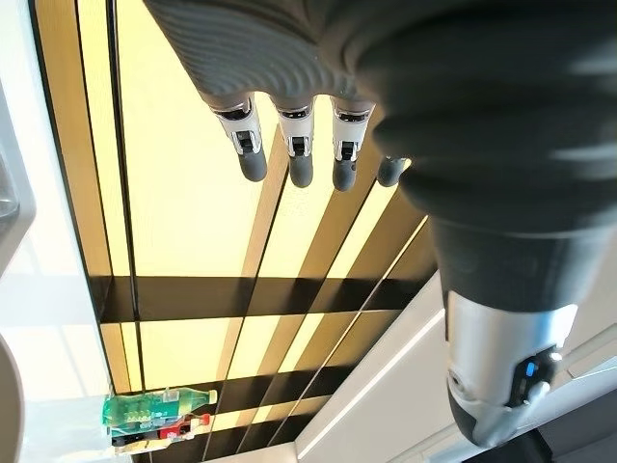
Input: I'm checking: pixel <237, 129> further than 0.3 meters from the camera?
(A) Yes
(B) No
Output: (B)
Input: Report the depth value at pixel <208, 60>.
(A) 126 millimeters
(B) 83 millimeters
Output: (B)
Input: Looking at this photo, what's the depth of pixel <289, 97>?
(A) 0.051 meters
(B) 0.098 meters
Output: (B)
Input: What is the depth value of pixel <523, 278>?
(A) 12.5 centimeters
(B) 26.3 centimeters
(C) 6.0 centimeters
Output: (C)
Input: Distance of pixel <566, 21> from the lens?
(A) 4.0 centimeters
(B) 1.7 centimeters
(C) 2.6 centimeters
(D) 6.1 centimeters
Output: (A)
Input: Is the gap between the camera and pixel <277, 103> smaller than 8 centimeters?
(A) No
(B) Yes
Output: (A)
